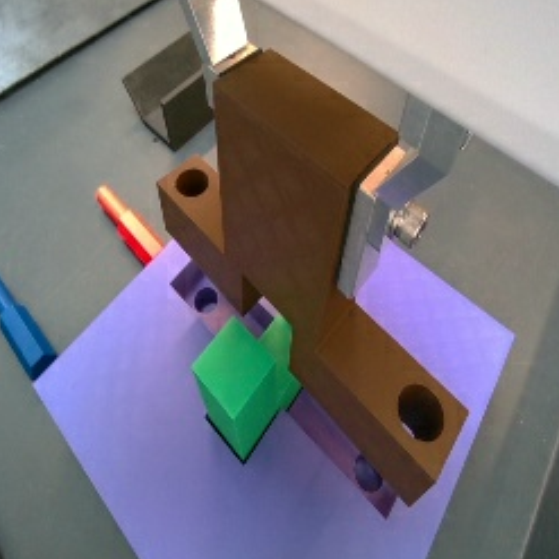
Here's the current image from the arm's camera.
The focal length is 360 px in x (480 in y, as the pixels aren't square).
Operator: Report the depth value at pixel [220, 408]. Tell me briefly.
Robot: Roughly 17.1cm from the viewpoint.
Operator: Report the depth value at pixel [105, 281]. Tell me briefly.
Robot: Roughly 32.6cm from the viewpoint.
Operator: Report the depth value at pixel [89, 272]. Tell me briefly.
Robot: Roughly 33.1cm from the viewpoint.
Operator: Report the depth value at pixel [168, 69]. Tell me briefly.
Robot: Roughly 43.2cm from the viewpoint.
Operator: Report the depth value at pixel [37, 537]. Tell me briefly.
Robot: Roughly 23.5cm from the viewpoint.
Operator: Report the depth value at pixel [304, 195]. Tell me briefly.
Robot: Roughly 12.1cm from the viewpoint.
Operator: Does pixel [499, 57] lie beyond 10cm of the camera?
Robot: no
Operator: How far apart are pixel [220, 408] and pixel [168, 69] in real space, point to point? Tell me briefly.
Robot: Around 37.2cm.
